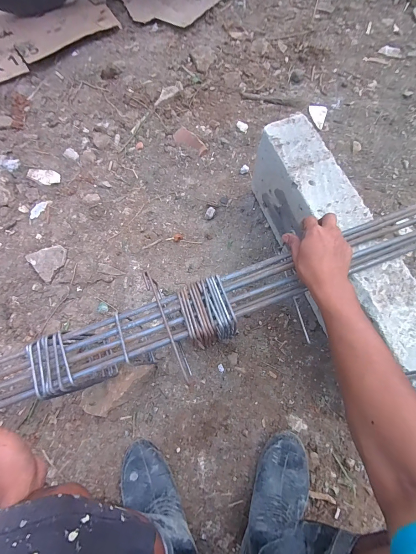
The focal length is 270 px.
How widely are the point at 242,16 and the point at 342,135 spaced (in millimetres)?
665

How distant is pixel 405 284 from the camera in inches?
17.57

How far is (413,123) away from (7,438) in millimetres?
1233

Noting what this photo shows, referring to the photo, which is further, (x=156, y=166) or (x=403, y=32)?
(x=403, y=32)

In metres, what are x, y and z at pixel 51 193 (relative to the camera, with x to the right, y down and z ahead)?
(-0.449, -0.239, 0.776)

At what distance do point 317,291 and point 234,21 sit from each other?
47.70 inches

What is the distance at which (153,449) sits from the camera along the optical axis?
1.748ft

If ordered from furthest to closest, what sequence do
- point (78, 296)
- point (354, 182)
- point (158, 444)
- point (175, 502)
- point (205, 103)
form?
point (205, 103) → point (354, 182) → point (78, 296) → point (158, 444) → point (175, 502)

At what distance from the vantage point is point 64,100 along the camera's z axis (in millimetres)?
922

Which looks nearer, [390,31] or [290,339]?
[290,339]

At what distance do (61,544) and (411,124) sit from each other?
1202 millimetres

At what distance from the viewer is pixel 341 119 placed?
86.5 cm

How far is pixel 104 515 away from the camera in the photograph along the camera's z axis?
231 mm

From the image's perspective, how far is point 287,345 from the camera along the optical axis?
0.629 metres

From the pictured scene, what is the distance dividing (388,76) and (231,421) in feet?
3.953

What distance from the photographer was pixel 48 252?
2.304 ft

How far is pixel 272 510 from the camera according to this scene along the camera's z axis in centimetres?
46.7

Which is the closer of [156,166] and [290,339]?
[290,339]

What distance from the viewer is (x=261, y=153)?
61.7 cm

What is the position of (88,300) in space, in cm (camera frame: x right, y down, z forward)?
(-29.7, 5.8, 66.9)

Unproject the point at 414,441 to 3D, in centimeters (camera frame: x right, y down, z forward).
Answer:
(17.7, 14.1, 22.9)

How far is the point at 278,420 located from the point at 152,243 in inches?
20.10

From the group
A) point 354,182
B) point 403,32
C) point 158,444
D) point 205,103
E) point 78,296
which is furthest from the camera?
point 403,32
